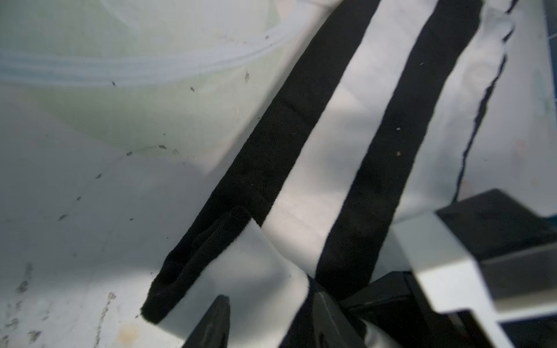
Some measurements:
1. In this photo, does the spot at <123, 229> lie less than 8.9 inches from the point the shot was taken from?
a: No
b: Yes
b: Yes
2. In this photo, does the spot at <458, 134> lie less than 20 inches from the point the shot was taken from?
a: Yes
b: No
a: Yes
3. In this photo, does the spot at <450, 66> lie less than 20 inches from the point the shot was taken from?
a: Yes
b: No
a: Yes
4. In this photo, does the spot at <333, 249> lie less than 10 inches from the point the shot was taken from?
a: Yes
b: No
a: Yes
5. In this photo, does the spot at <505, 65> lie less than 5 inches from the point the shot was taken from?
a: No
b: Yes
a: No
